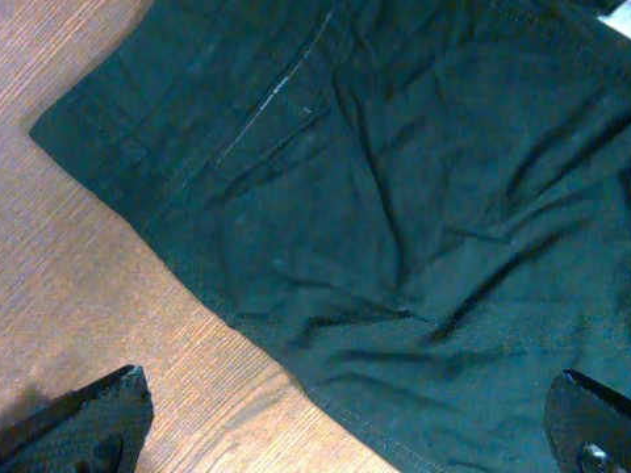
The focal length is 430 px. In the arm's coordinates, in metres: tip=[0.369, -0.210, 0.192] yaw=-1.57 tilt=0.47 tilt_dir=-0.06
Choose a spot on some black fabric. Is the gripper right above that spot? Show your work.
Black fabric: at (458, 197)
Where the gripper would land: (338, 297)
Error right in the picture ≈ 0.081 m
Error up in the picture ≈ 0.070 m
Picture right, in the arm's axes = (cos(yaw), sin(yaw)) = (cos(-1.57), sin(-1.57)) = (0.001, -1.000)
Picture up, in the arm's axes = (-sin(yaw), cos(yaw)) = (1.000, 0.001)
Move = error right * picture right + error up * picture up = 0.081 * (0.001, -1.000) + 0.070 * (1.000, 0.001) = (0.070, -0.081) m
Target = tip + move = (0.369, -0.210) + (0.070, -0.081) = (0.439, -0.291) m
Distance to move = sqrt(0.070^2 + (-0.081)^2) = 0.107 m
Lined up (within 0.02 m)? 0.107 >= 0.02, so no
